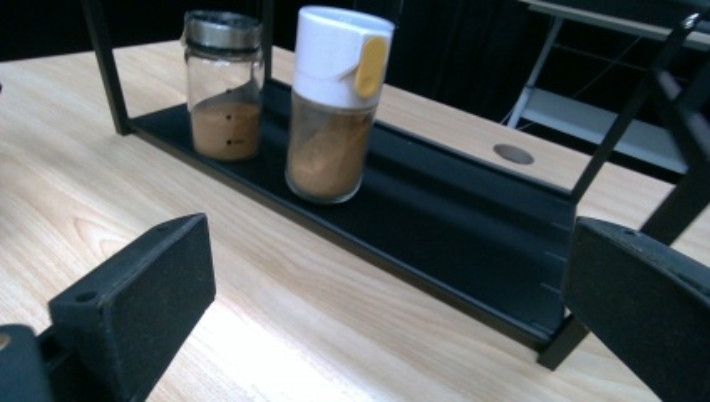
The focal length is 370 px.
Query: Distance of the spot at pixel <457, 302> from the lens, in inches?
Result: 8.4 inches
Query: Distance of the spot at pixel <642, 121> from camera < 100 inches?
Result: Yes
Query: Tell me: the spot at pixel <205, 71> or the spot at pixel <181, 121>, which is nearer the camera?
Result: The spot at pixel <205, 71>
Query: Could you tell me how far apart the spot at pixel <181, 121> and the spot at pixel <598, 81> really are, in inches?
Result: 65.4 inches
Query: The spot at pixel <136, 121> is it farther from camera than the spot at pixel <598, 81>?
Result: No
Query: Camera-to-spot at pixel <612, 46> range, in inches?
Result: 54.7 inches
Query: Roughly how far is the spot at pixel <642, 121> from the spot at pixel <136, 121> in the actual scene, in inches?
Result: 69.9 inches
